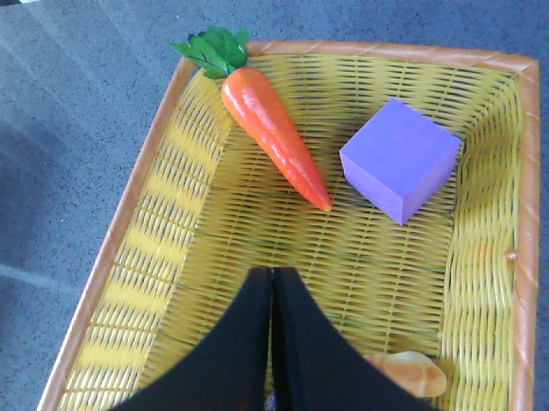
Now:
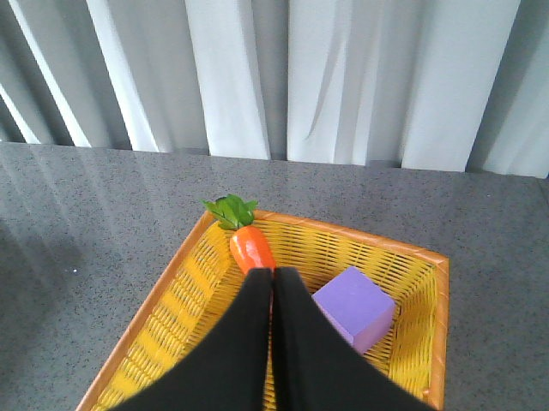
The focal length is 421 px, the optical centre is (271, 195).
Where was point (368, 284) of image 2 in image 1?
[418, 121]
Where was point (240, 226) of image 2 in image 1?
[231, 70]
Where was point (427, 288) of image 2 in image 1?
[505, 109]
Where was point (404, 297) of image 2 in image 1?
[470, 127]
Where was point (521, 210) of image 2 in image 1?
out of view
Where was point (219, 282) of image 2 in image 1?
[222, 150]
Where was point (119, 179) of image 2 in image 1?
[79, 36]
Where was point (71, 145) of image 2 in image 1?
[16, 3]
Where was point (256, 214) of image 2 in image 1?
[251, 48]
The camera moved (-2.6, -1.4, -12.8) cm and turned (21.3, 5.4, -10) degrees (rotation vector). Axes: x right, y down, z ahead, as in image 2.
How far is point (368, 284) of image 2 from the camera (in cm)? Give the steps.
Same point in image 1: (418, 121)
Lens distortion: small
Without the rotation = (418, 121) rotated by (-21.3, -5.4, 10) degrees = (373, 302)
Parallax in y = 302 - 284 = 18 px
Pixels from centre = 302 - 195 = 107 px
Depth = (focal length * move down - pixels from centre * move ahead) / parallax = (421 * (-1.4) - 107 * (-12.8)) / 18 = (-589.4 - (-1369.6)) / 18 = 780.2 / 18 = 43.3 cm
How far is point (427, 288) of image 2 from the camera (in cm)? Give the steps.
Same point in image 1: (505, 109)
Lens distortion: small
Without the rotation = (505, 109) rotated by (-21.3, -5.4, 10) degrees = (455, 304)
Parallax in x = 455 - 427 = 28 px
Pixels from centre = 455 - 271 = 184 px
Depth = (focal length * move right - pixels from centre * move ahead) / parallax = (421 * (-2.6) - 184 * (-12.8)) / 28 = (-1094.6 - (-2355.2)) / 28 = 1260.6 / 28 = 45.0 cm
